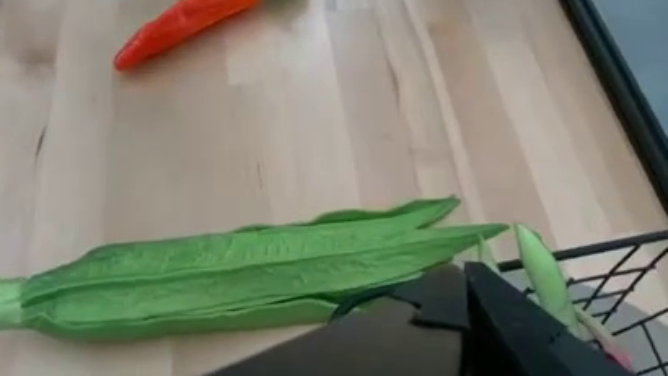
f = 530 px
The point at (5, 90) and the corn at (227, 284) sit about 29 cm from each other.
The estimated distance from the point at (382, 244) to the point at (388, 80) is 19 cm.
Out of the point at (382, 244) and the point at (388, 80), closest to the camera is the point at (382, 244).
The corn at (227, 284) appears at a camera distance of 33 cm.
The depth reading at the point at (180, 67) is 48 cm.
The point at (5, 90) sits 47 cm from the camera.
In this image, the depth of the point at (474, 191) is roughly 41 cm.
